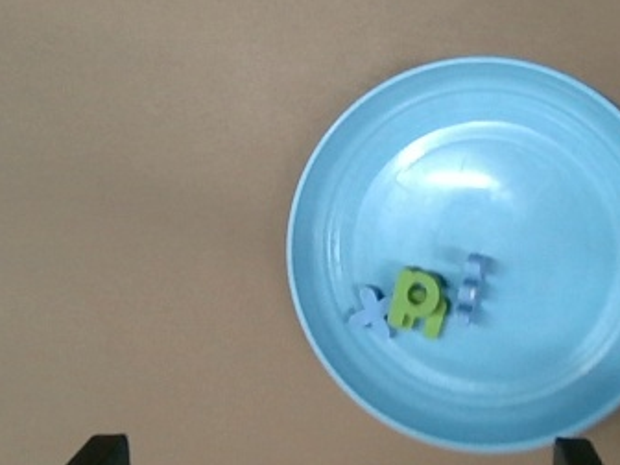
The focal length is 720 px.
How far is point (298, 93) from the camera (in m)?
0.400
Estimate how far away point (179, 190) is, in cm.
42.1
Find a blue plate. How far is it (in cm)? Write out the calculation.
Position in the image: (497, 157)
Opposite edges: (487, 58), (487, 451)
Size in pixels = 451 - 58 = 393 px
Physical size ~ 19.9 cm
Depth = focal length * physical size / size in pixels = 720 * 19.9 / 393 = 36.5 cm
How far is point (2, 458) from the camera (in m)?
0.462
